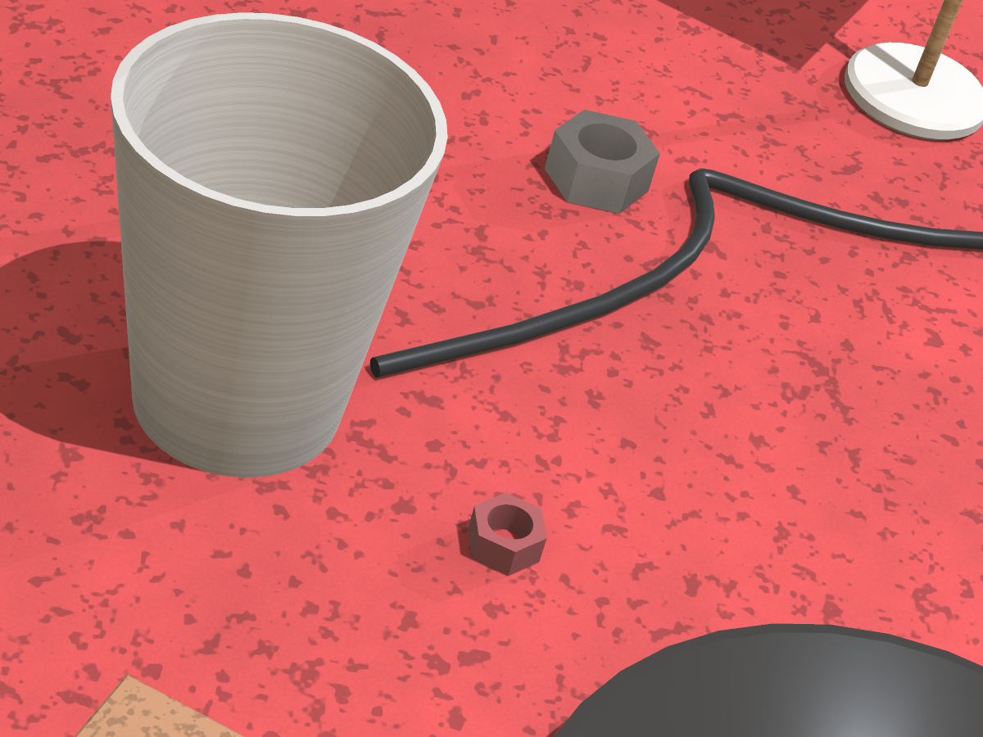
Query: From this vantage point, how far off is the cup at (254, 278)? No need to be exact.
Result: 50 centimeters
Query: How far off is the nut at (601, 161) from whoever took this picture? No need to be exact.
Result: 68 centimeters
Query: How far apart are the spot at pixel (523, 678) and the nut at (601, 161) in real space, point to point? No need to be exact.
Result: 21 centimeters
